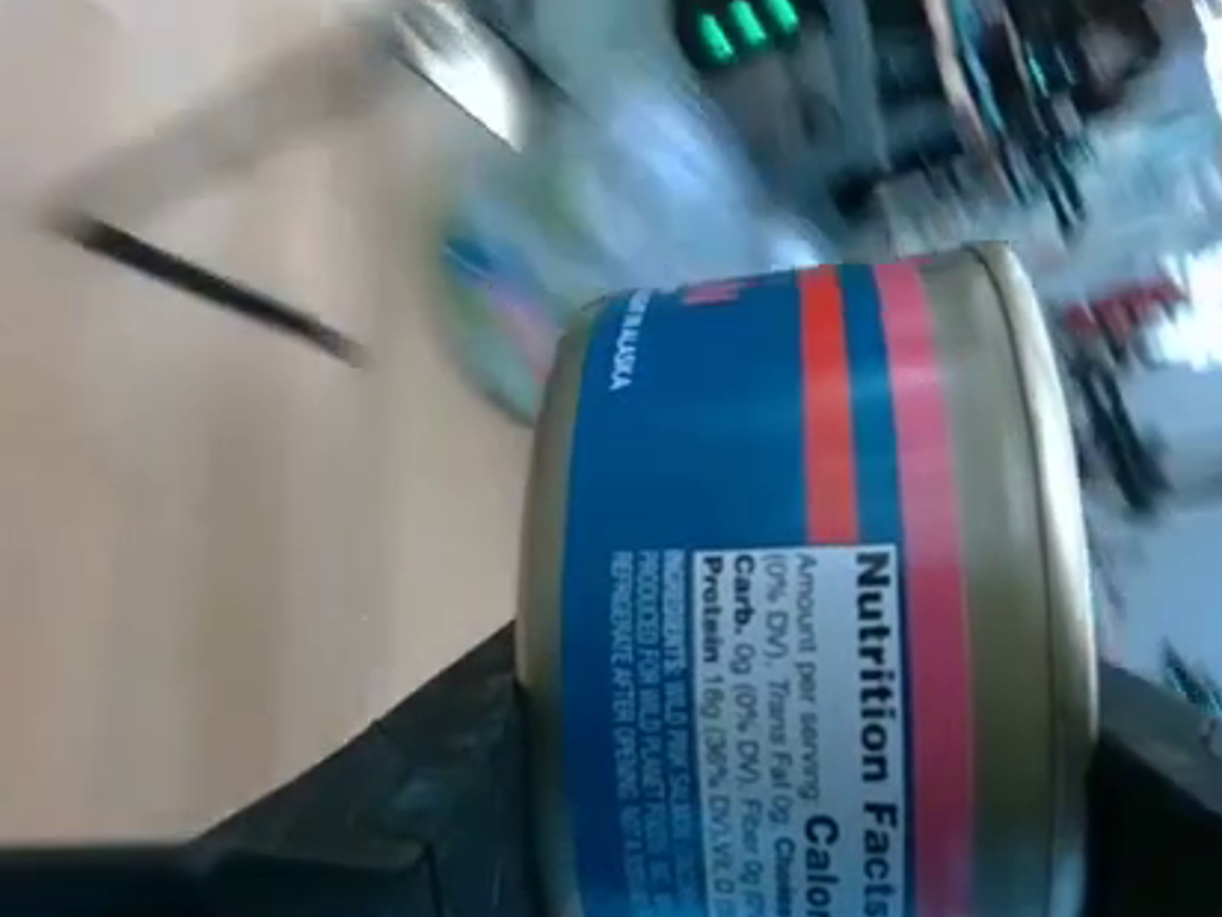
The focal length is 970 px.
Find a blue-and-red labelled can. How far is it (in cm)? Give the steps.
Pixel: (817, 624)
Edges: (531, 686), (1091, 627)
Size in pixels = √((1091 − 531)² + (686 − 627)²) = 563 px
True size ≈ 4.4 cm
Distance = focal length × true size ÷ size in pixels = 970 × 4.4 ÷ 563 = 7.6 cm
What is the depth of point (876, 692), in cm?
7.3
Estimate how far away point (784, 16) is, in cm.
314.9
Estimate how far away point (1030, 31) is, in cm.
327.8
